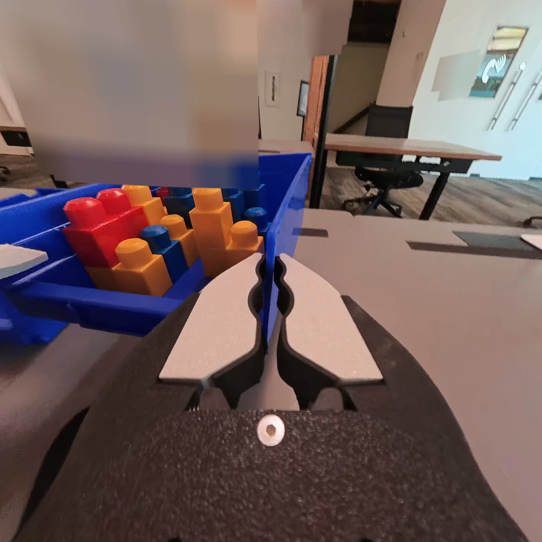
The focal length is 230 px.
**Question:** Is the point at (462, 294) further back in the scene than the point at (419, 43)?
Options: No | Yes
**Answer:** No

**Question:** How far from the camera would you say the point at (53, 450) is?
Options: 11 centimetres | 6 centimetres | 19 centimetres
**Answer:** 19 centimetres

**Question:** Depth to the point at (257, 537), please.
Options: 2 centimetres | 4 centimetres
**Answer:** 4 centimetres

